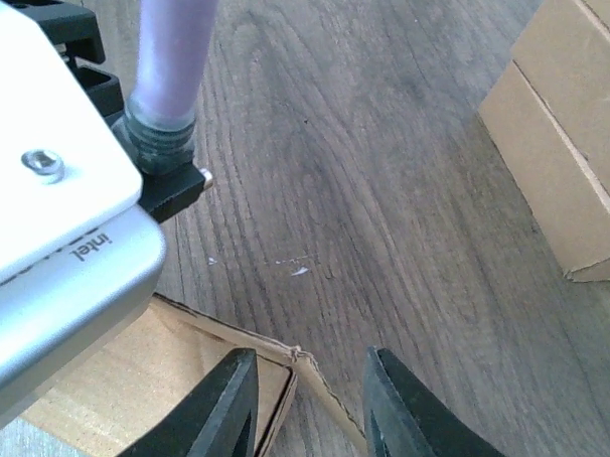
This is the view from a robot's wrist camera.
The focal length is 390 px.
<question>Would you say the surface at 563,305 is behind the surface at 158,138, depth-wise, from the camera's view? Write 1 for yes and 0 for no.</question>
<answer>1</answer>
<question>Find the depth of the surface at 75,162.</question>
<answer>2.4 inches</answer>
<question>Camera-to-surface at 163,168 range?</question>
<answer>2.9 inches</answer>
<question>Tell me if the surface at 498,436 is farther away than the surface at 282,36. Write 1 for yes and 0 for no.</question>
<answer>0</answer>
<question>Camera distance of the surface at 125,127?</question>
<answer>2.7 inches</answer>
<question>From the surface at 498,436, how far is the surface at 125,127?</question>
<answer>11.1 inches</answer>
